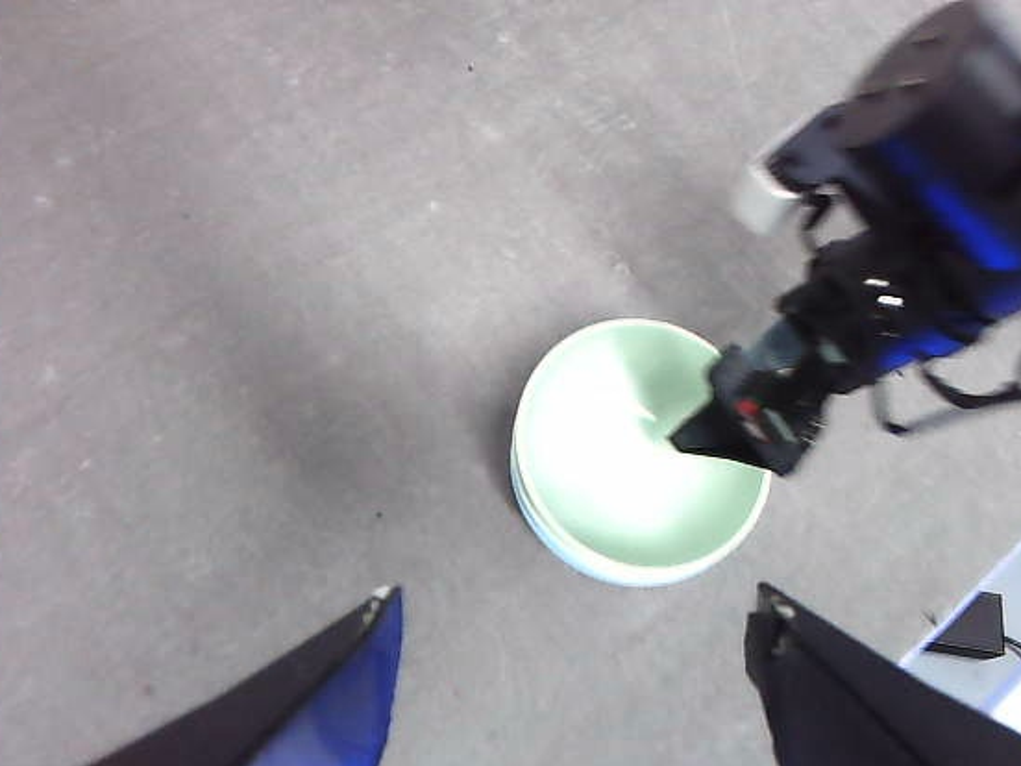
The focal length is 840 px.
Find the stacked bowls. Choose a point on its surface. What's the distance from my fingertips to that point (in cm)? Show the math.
Where the fingertips would meet: at (577, 615), depth ≈ 13.3 cm
Stacked bowls: at (613, 461), depth ≈ 50.5 cm
Forward = object depth - fingertip depth = 50.5 - 13.3 = 37.2 cm
Right of the fingertips ≈ 2.2 cm
Down from the fingertips ≈ -1.7 cm
Straight-line distance = sqrt(forward^2 + right^2 + down^2) = sqrt(37.2^2 + 2.2^2 + (-1.7)^2) = 37.3 cm
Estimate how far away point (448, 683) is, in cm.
45.9
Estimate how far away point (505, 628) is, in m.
0.47
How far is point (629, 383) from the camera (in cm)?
51.2
